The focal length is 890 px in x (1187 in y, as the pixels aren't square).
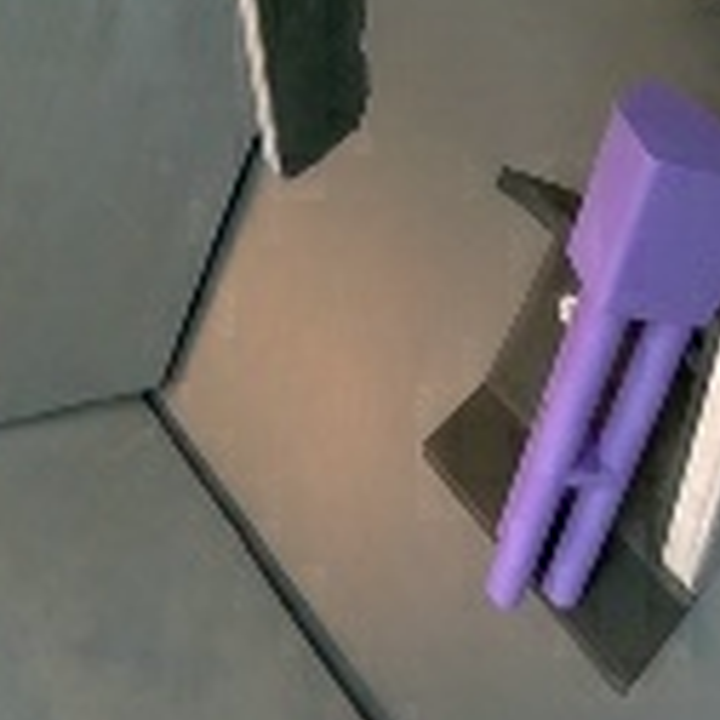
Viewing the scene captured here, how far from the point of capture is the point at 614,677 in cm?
34.3

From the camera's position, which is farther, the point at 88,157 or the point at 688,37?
the point at 88,157

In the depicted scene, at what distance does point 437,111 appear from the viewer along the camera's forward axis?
1.423ft

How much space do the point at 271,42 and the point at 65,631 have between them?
401mm

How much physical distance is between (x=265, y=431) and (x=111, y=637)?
0.385 feet

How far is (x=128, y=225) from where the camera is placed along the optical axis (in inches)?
20.11

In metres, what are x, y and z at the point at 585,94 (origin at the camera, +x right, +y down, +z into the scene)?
(0.099, -0.086, 0.389)

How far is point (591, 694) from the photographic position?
1.273ft

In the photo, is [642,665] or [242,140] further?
[242,140]

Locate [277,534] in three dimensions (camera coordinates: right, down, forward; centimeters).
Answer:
(-4.5, 7.3, 49.8)

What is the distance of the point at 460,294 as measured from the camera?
1.400 ft

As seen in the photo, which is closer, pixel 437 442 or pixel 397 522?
pixel 437 442

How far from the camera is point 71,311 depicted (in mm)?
528

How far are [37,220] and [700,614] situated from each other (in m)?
0.377

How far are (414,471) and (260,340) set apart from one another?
11.3cm

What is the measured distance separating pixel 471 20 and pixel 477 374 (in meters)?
0.123

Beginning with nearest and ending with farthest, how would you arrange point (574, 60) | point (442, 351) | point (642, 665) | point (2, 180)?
1. point (642, 665)
2. point (574, 60)
3. point (442, 351)
4. point (2, 180)

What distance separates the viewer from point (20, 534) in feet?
1.711

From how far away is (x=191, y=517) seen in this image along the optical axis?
513mm

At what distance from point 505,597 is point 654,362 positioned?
0.092 metres

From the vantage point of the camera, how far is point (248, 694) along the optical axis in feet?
1.525

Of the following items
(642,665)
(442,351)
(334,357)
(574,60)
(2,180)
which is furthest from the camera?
(2,180)

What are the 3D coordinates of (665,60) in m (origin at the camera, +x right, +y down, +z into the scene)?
(0.127, -0.093, 0.368)
